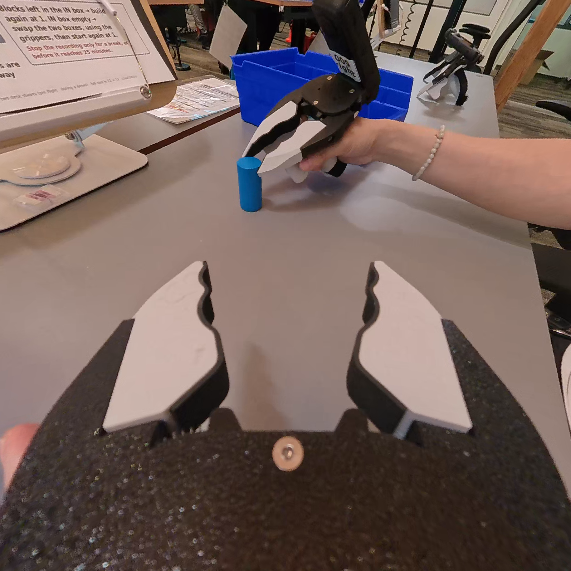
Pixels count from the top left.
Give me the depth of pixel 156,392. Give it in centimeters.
That's 6.5 cm.
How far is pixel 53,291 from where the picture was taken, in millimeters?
238 mm, roughly.
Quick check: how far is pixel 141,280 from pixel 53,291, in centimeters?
It's about 7.4 cm.
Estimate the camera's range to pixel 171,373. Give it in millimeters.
Approximately 69 mm.
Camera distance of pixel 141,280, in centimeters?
25.5 cm or so.
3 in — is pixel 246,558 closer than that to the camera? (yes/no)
Yes.
